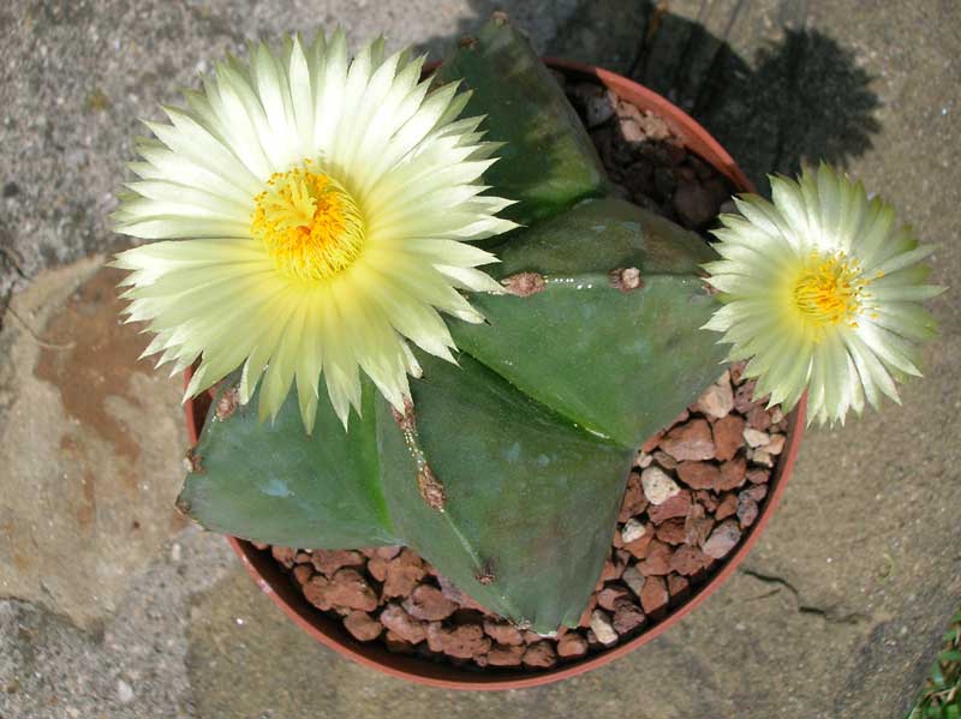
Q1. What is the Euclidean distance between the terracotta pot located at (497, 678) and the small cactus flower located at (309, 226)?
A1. About 12.2 centimetres.

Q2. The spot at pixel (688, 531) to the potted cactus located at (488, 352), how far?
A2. About 9.0 centimetres.

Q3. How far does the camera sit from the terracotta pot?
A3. About 31.1 centimetres.

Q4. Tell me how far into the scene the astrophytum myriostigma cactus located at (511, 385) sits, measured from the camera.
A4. About 24.5 centimetres.

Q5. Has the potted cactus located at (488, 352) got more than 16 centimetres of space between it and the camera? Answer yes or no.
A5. Yes.

